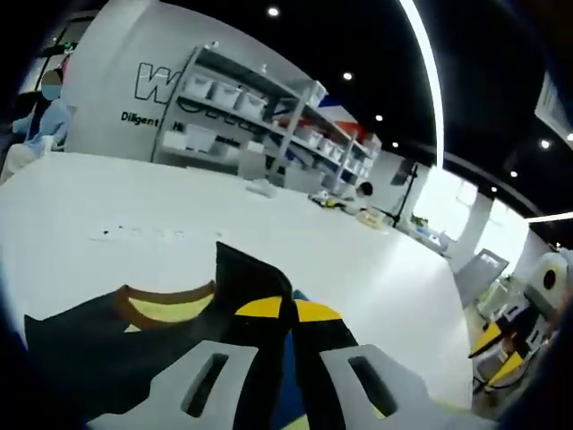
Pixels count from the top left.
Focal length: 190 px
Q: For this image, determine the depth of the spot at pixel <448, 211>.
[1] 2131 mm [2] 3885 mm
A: [2] 3885 mm
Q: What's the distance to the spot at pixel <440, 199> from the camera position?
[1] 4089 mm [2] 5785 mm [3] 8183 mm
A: [1] 4089 mm
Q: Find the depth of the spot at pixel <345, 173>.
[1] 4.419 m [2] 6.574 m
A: [1] 4.419 m
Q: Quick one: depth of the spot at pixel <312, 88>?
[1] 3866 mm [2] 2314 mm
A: [2] 2314 mm
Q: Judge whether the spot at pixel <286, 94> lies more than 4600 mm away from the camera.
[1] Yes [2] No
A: [2] No
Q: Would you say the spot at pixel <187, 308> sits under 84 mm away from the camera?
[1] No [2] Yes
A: [1] No
